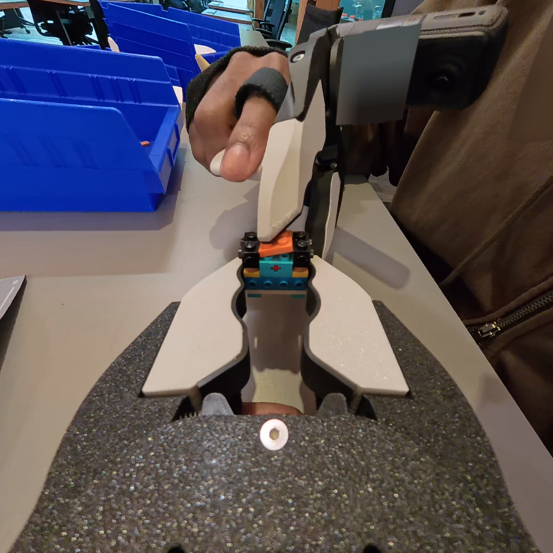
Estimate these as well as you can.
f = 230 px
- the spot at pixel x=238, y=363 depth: 7.0 cm
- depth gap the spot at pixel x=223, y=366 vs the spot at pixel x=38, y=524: 2.7 cm
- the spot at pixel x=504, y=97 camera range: 18.8 cm
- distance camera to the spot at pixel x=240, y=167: 11.5 cm
